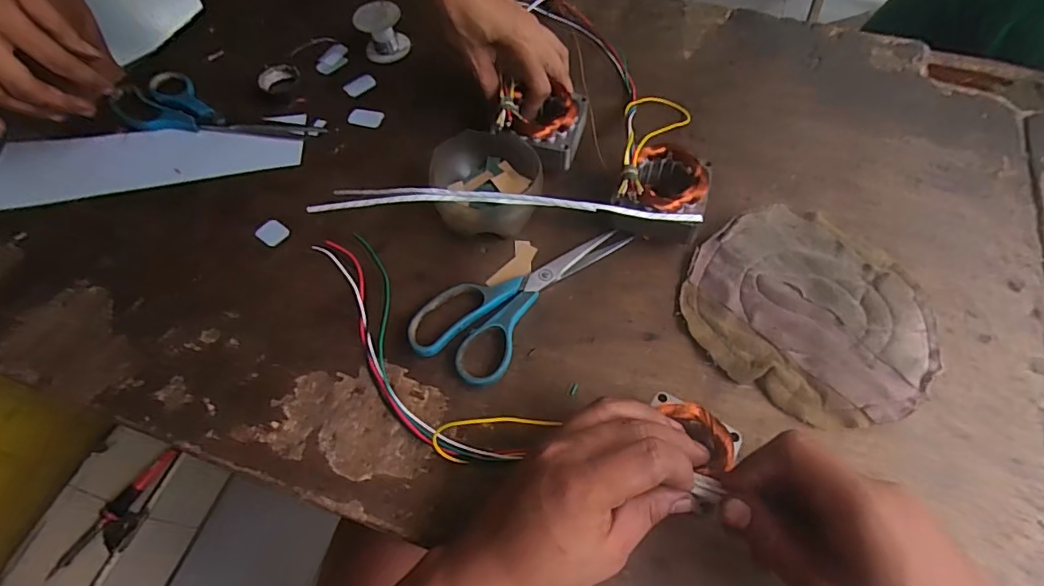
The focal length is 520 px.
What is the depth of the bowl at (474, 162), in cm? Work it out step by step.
Endpoints: (428, 183), (543, 183)
Real span ~ 9.8 cm
Span in the image = 543 - 428 = 115 px
Distance from the camera = focal length * real span / span in the image = 520 * 9.8 / 115 = 44.3 cm
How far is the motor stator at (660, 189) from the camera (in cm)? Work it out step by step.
Endpoints: (679, 145), (647, 239)
Real span ~ 8.3 cm
Span in the image = sqrt((679 - 647)**2 + (239 - 145)**2) = 99 px
Distance from the camera = focal length * real span / span in the image = 520 * 8.3 / 99 = 43.6 cm
